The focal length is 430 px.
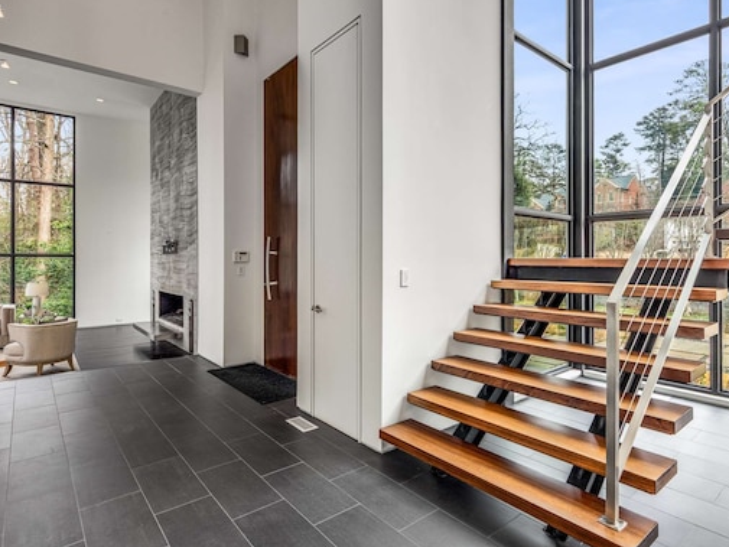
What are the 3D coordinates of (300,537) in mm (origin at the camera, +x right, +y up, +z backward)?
(-302, -1249, -2038)

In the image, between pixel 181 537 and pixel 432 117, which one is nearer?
pixel 181 537

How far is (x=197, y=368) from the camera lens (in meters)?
4.99

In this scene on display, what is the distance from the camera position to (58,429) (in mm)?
3245

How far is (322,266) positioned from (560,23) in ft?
13.4

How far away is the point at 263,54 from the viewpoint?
5082 millimetres

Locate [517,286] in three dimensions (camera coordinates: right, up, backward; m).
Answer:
(1.27, -0.10, -3.56)

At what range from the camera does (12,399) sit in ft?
12.8

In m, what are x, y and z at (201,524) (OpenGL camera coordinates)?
(-0.81, -1.24, -2.12)

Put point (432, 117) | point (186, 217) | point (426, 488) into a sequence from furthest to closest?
point (186, 217) → point (432, 117) → point (426, 488)

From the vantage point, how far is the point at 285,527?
2111 millimetres

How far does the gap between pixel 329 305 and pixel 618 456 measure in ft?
6.83

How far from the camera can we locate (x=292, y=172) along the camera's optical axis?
4.52 meters

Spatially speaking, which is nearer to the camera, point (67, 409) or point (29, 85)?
point (67, 409)

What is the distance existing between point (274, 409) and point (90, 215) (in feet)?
24.3

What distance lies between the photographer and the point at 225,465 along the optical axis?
8.90 ft

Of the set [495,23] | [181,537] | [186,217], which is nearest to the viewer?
[181,537]

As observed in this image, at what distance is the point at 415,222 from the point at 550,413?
2.12 m

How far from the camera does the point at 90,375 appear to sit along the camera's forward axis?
4.59 m

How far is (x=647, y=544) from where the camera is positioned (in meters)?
1.79

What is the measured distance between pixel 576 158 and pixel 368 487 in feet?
14.0

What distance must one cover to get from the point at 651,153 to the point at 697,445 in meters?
2.86

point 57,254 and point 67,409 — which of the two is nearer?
point 67,409
